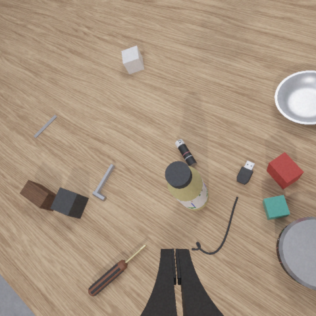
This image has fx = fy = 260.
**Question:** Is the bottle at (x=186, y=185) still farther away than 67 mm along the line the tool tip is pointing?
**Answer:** yep

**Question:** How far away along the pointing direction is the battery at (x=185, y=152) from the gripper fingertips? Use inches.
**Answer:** 10.5 in

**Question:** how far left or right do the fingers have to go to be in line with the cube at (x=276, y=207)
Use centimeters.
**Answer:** right by 14.7 cm

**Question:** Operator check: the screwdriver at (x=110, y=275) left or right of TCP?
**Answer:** left

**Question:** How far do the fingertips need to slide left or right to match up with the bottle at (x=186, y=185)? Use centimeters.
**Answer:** right by 2.2 cm

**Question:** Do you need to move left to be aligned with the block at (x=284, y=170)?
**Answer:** nope

